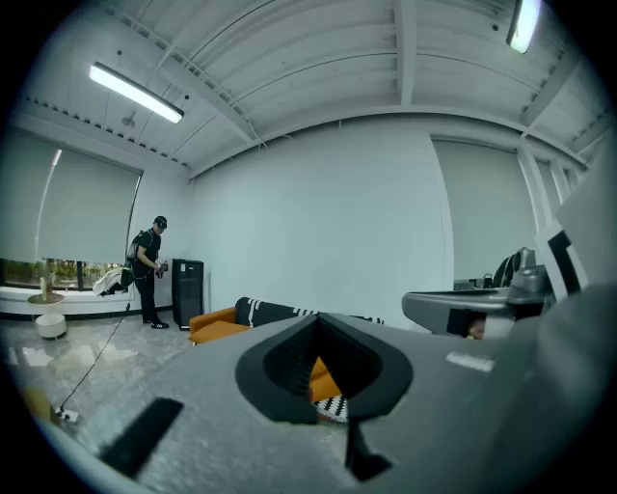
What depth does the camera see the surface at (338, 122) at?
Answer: about 1.41 m
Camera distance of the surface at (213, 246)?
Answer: about 1.95 m
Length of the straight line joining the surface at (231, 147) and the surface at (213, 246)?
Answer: about 1.60 m
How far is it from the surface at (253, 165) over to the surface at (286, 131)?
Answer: about 0.66 m
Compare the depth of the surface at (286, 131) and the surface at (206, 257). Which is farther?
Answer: the surface at (206, 257)
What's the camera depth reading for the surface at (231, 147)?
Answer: about 1.90 m
